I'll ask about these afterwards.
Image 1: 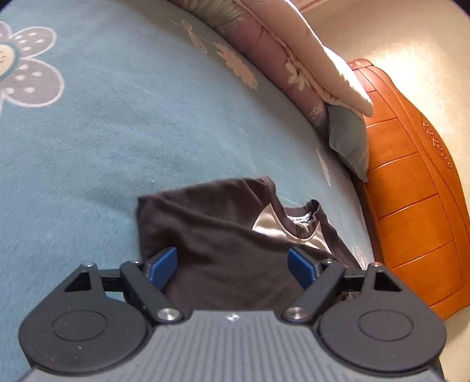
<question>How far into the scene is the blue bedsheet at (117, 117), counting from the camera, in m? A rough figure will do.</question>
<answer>~0.16 meters.</answer>
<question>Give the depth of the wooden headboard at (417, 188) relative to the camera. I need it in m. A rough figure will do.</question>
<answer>~0.83 meters.</answer>
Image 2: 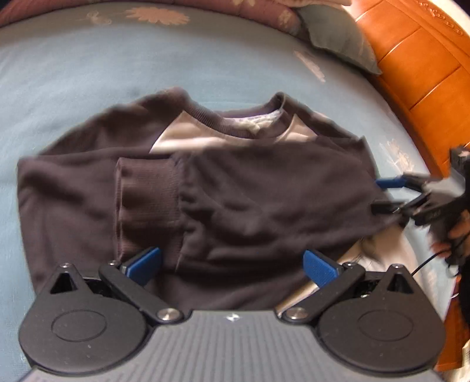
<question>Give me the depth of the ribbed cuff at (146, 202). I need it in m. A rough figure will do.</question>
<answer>~0.16 meters.</answer>
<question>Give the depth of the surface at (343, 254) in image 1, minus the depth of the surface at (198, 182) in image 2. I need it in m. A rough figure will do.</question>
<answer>0.26 meters.</answer>
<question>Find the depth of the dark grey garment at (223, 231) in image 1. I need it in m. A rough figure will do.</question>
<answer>~0.19 meters.</answer>
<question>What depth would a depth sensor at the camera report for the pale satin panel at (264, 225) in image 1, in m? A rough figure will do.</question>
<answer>~0.25 meters.</answer>
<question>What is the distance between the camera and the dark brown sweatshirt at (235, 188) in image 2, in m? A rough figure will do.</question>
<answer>~0.20 meters.</answer>
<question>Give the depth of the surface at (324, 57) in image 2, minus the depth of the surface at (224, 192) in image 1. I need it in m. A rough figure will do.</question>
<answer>0.47 meters.</answer>
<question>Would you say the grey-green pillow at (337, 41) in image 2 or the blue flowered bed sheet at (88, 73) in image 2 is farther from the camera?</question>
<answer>The grey-green pillow.</answer>
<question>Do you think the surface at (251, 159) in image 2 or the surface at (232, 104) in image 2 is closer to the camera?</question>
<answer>The surface at (251, 159) in image 2.</answer>
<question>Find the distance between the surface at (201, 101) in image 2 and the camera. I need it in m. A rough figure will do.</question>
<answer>~0.27 meters.</answer>
